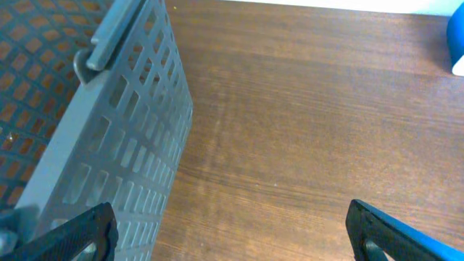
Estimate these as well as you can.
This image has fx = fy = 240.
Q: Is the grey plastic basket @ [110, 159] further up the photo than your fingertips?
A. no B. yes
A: B
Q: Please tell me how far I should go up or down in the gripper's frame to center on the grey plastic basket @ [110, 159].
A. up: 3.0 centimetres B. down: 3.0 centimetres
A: B
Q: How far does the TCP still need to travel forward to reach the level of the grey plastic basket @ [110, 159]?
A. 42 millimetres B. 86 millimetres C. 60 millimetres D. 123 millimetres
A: B
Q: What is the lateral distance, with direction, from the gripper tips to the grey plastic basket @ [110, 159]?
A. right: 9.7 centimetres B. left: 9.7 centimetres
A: B
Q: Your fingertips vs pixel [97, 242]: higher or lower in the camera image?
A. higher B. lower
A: A
